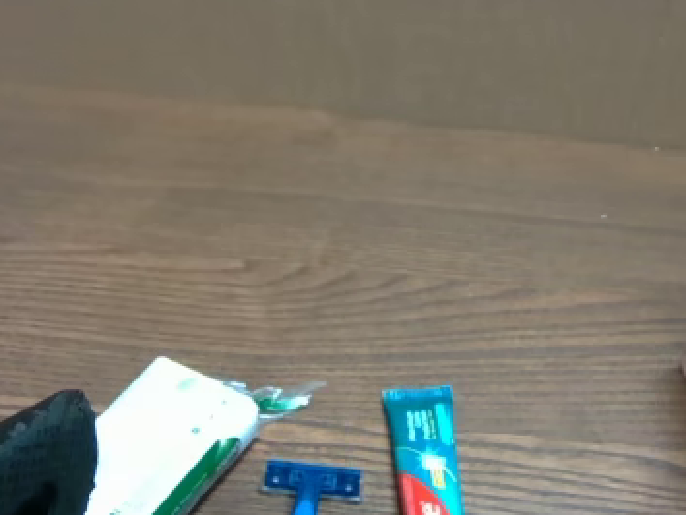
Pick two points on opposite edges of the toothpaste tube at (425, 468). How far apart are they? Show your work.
True span ≈ 2.6 cm
Edges: (398, 471), (458, 465)
Span in pixels = √((458 − 398)² + (471 − 465)²) = 60 px
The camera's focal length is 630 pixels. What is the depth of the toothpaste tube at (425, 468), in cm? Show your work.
Distance = focal length × true span ÷ span in pixels = 630 × 2.6 ÷ 60 = 27.3 cm
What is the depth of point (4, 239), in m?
0.392
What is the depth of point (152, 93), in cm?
60.4
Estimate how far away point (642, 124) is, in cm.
61.8
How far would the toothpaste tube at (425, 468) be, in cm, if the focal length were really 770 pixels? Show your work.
Distance = focal length × true span ÷ span in pixels = 770 × 2.6 ÷ 60 = 33.4 cm
